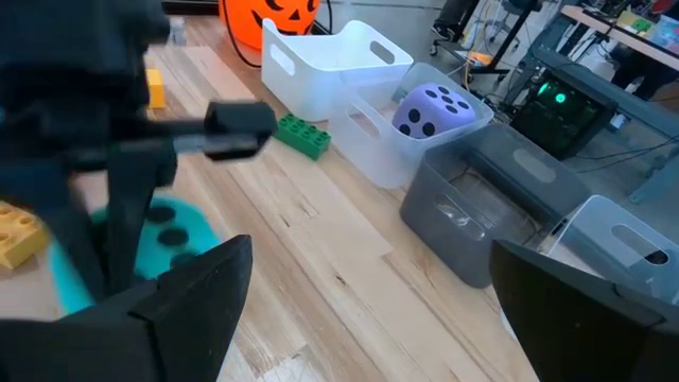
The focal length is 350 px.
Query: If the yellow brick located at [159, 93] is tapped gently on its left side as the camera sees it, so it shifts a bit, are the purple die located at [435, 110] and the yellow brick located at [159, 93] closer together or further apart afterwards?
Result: Closer together.
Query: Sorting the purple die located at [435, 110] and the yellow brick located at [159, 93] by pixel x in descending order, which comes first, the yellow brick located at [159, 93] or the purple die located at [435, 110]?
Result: The purple die.
